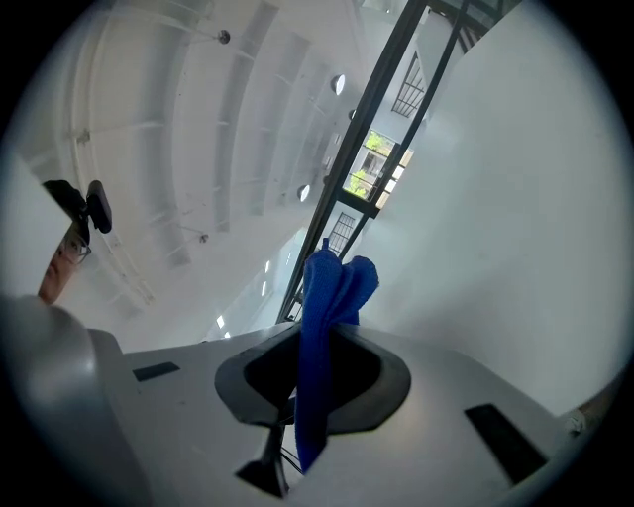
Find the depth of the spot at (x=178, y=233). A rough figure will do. about 8 feet
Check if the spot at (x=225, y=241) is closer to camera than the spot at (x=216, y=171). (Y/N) N
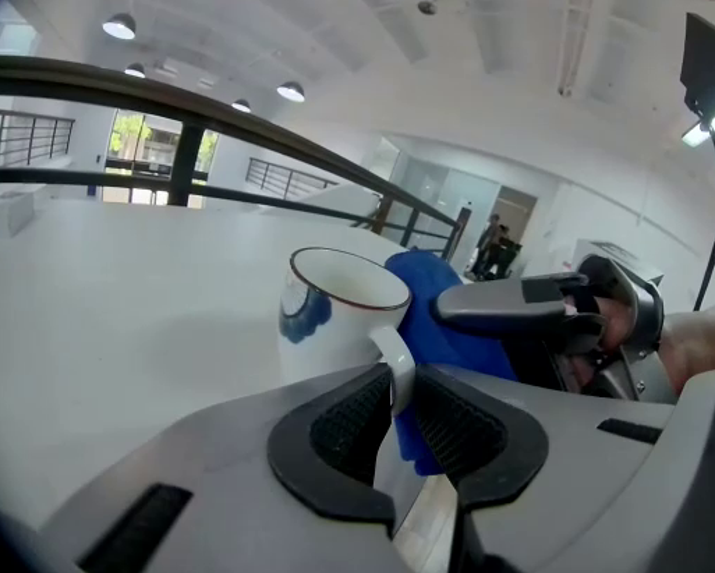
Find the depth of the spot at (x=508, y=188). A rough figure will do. about 12 feet
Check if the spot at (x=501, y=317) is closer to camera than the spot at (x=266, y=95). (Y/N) Y
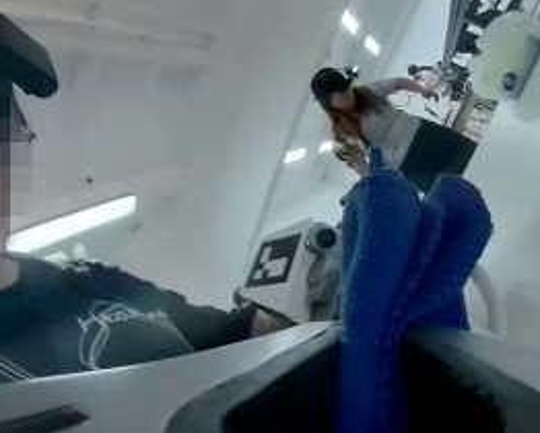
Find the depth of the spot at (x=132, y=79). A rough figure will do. about 10 feet
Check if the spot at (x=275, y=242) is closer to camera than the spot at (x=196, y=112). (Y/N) Y
